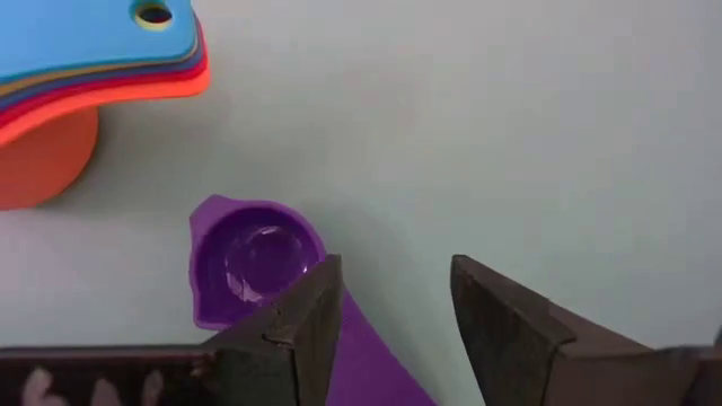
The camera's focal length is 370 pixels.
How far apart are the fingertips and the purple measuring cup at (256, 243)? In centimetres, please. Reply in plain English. Roughly 7.6 centimetres.
